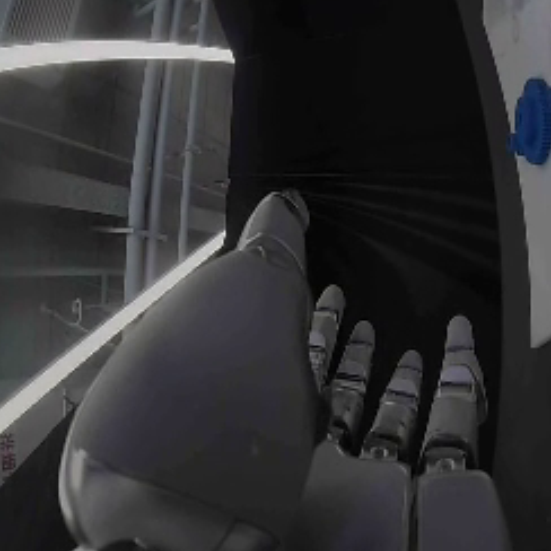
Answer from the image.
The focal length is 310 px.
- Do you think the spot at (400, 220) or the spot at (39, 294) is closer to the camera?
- the spot at (400, 220)
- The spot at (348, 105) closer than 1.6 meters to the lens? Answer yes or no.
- yes
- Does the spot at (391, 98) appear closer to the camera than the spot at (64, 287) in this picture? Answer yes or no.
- yes
